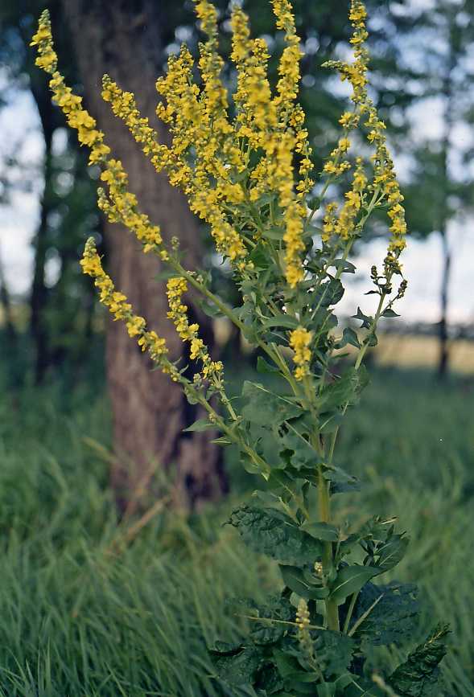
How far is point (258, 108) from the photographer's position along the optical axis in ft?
5.59

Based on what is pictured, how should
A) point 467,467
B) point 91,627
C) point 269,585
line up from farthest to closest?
point 467,467
point 269,585
point 91,627

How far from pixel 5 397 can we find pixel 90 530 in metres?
2.70

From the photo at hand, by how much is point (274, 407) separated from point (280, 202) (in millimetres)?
523

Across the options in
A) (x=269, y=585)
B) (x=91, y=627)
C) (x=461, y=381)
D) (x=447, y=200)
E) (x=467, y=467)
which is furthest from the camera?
(x=461, y=381)

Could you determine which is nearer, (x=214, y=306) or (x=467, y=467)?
(x=214, y=306)

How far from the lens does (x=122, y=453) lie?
4723mm

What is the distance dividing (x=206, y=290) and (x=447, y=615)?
89.4 inches

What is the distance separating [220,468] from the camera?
4.78 meters

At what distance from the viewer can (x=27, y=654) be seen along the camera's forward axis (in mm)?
2764

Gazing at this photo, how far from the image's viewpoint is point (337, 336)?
2.03m

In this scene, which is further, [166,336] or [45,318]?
[45,318]

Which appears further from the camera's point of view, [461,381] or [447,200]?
[461,381]

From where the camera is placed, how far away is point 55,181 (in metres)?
7.87

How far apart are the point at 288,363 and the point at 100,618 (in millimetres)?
1600

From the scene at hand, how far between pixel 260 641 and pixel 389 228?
1.19 metres

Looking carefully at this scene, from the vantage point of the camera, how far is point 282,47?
5680 millimetres

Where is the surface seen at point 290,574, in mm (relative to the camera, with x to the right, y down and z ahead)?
(145, 610, 1928)

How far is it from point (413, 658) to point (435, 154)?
30.4 ft

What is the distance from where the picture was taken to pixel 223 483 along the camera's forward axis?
4777mm

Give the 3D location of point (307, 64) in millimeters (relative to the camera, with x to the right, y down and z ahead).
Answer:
(500, -2004, 5039)

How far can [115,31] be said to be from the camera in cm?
448

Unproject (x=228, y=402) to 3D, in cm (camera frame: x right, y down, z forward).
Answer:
(-2, 15, 197)
